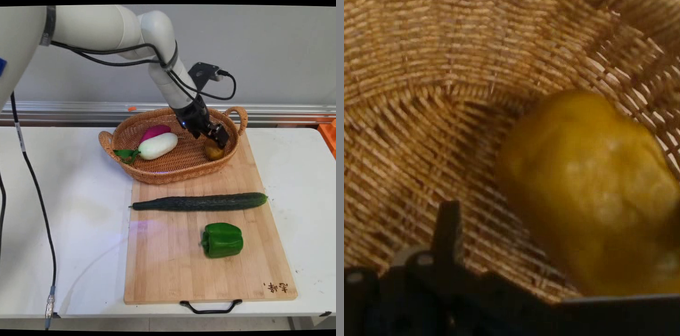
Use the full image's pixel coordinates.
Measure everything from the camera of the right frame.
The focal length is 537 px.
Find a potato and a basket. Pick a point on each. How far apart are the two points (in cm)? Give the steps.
Potato: pixel (599, 193), depth ≈ 18.3 cm
Basket: pixel (345, 86), depth ≈ 22.1 cm
Offset across the image ≈ 10.3 cm
Depth offset = 22.1 - 18.3 = 3.8 cm
Straight-line distance = sqrt(offset across the image^2 + depth offset^2) = sqrt(10.3^2 + 3.8^2) = 11.0 cm
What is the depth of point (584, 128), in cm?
19.1
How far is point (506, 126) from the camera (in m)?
0.24
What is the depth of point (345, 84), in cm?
22.1
